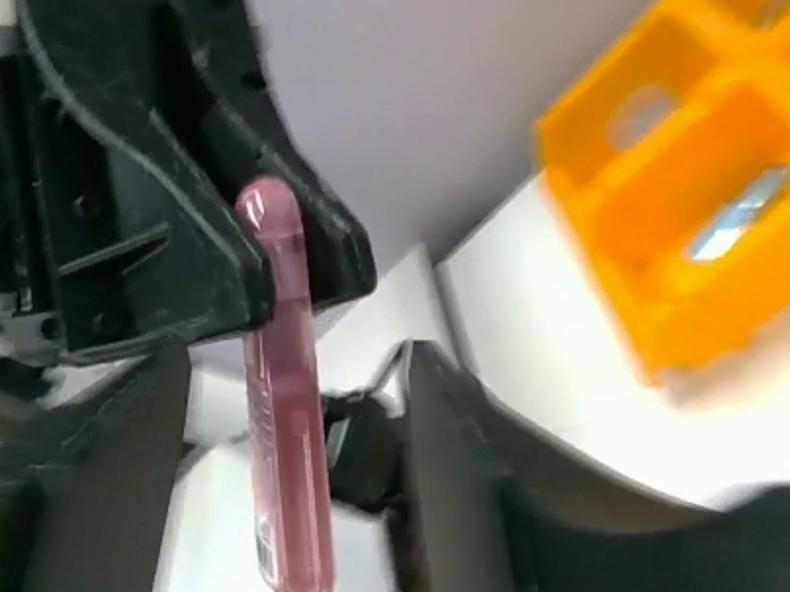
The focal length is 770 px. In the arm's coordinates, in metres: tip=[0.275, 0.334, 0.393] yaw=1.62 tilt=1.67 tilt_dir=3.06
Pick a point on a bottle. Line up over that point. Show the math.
Bottle: pixel (284, 397)
Where the gripper would land: (295, 354)
Error right in the picture ≈ -0.002 m
Error up in the picture ≈ -0.009 m
Picture right, in the arm's axes = (cos(yaw), sin(yaw)) = (cos(1.62), sin(1.62)) = (-0.049, 0.999)
Picture up, in the arm's axes = (-sin(yaw), cos(yaw)) = (-0.999, -0.049)
Move = error right × picture right + error up × picture up = -0.002 × (-0.049, 0.999) + (-0.009) × (-0.999, -0.049) = (0.009, -0.002) m
Goal = tip + move = (0.275, 0.334) + (0.009, -0.002) = (0.284, 0.332) m
Length of the move = √(0.009² + (-0.002)²) = 0.009 m
Lined up to begin with (within 0.02 m)? 0.009 < 0.02, so yes
